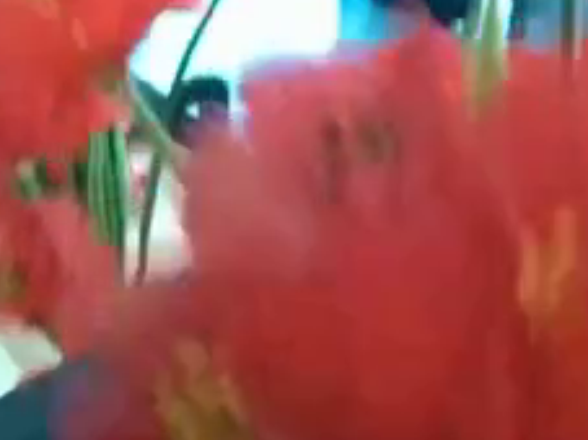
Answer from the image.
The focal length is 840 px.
(1) How far apart are the surface at (356, 366) and the surface at (488, 399) in real space, point to point? (Unit: inches) Just the number.
Solution: 0.4
(2) If I'm looking through this camera, how far away is the surface at (439, 358)? (Unit: inches) Just the number.
Solution: 2.5
(3) what's the real distance the surface at (472, 254) to the surface at (402, 275)
(Unit: inches) Just the number.
Solution: 0.2
(4) Estimate the distance between the camera and the surface at (356, 366). (Unit: inches) Just the number.
Solution: 2.6
(5) Estimate depth: the surface at (521, 327). (Unit: inches) Just the number.
Solution: 2.5
(6) Estimate the distance between the camera and the surface at (472, 254). (Unit: inches) Just the number.
Solution: 2.6
(7) Please tell me the depth of the surface at (402, 275) as seen from the camera. (Unit: inches) Just the number.
Solution: 2.6
(8) What is the Euclidean distance between the surface at (521, 327) and the surface at (439, 358)? (Unit: inches) Just the number.
Solution: 0.3
